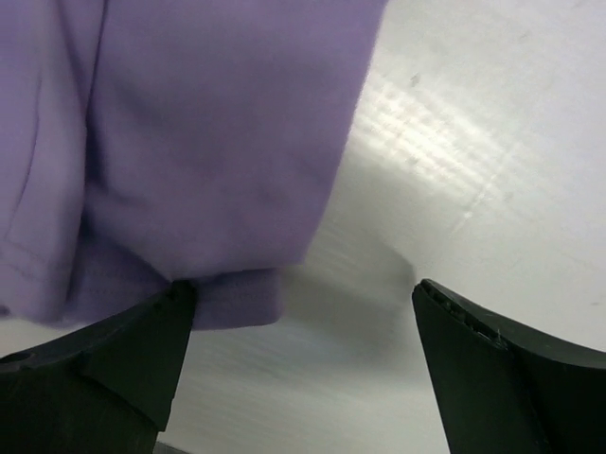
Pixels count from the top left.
How far off is the spot at pixel (342, 112) from whoever took this picture?
=> 13.1 centimeters
Let me know the depth of the spot at pixel (398, 232).
=> 14.6 centimeters
Can you tell me whether the spot at pixel (570, 360) or the spot at pixel (188, 143) is closer to the camera?
=> the spot at pixel (570, 360)
So how far away from us is the spot at pixel (217, 222) in this picture?
=> 14.1 centimeters
Along the viewing direction, how far away is the spot at pixel (252, 192)?
=> 13.8 centimeters
How far away from the viewer does the spot at pixel (481, 51) sit?
=> 12.7 centimeters
